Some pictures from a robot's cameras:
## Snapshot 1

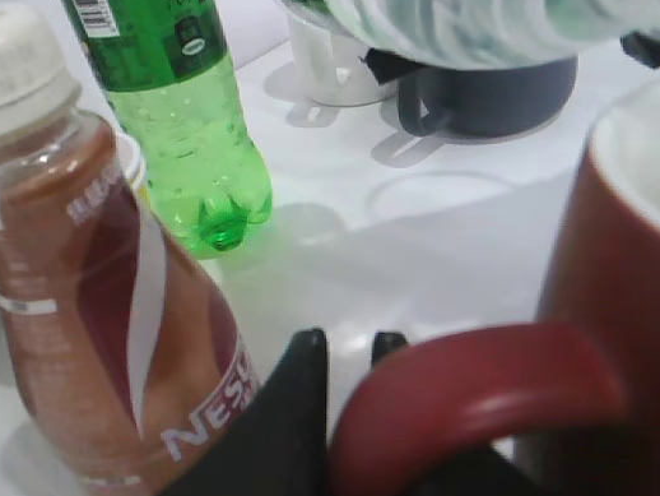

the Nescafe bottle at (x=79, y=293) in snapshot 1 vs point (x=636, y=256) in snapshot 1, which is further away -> My answer is the Nescafe bottle at (x=79, y=293) in snapshot 1.
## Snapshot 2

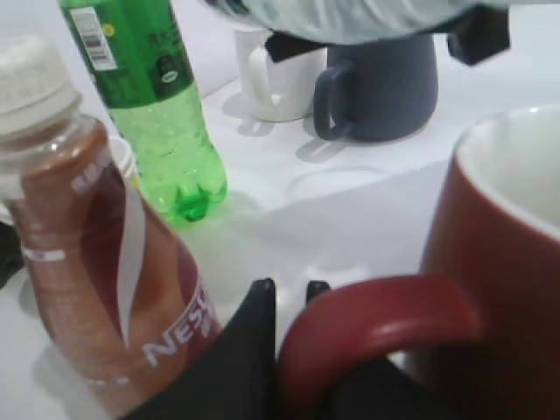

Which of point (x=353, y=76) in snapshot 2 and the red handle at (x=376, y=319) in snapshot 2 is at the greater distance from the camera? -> Point (x=353, y=76) in snapshot 2, by depth.
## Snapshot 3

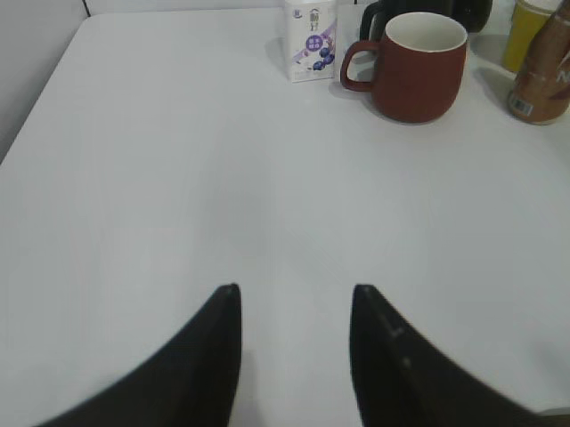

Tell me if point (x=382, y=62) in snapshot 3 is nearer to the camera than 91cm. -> yes
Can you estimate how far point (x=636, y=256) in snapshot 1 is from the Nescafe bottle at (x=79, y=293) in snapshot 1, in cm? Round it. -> Just about 11cm.
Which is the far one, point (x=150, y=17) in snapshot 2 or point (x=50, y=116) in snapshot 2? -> Point (x=150, y=17) in snapshot 2, it's more distant.
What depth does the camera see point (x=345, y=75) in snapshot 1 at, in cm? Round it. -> It's 40cm away.
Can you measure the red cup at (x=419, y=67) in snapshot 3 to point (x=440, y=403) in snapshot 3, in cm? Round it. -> About 39cm apart.
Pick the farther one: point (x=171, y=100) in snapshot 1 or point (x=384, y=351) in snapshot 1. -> The farther one is point (x=171, y=100) in snapshot 1.
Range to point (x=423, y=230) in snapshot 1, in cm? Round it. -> That's 30cm.
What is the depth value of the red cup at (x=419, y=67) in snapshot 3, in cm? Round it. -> The red cup at (x=419, y=67) in snapshot 3 sits about 41cm away.
